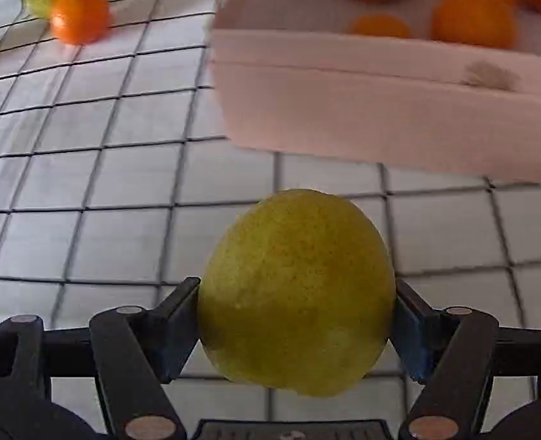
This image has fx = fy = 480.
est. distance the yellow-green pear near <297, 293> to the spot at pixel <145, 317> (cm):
3.3
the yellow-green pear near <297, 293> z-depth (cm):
9.7
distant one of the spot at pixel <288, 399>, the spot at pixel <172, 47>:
spot at pixel <172, 47>
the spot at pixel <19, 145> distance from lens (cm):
25.5
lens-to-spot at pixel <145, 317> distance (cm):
9.9
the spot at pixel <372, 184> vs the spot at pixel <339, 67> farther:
spot at pixel <372, 184>
